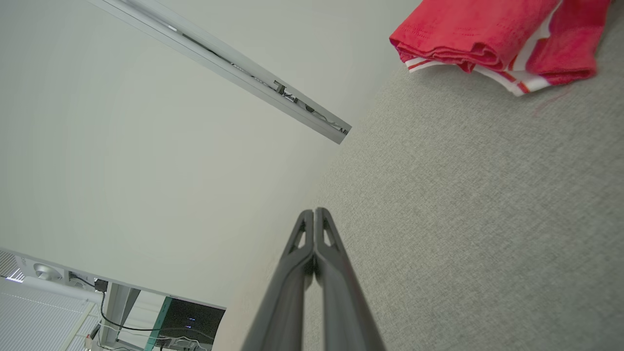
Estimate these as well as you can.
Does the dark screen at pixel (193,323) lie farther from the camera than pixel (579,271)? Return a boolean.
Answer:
True
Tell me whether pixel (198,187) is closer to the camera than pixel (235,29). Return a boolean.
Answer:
False
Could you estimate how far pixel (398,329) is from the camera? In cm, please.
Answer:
17.3 centimetres.
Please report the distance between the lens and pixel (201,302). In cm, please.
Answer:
114.7 centimetres.
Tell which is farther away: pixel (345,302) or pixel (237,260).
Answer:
Pixel (237,260).
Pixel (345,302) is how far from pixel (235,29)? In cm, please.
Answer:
69.3 centimetres.
